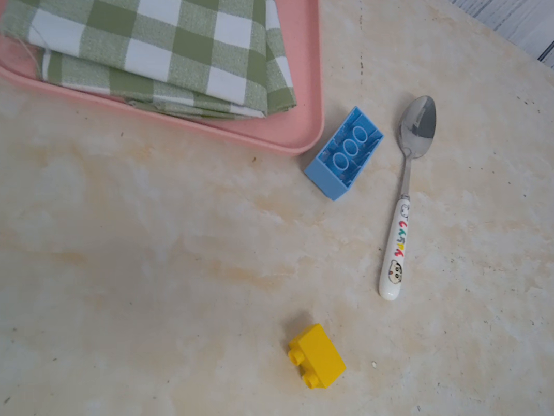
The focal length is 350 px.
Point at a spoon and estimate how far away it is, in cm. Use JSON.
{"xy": [416, 131], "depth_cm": 30.6}
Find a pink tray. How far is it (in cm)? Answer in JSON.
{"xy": [285, 133], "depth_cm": 26.1}
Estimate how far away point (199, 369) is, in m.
0.198
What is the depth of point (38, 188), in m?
0.189
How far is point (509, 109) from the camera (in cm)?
40.3
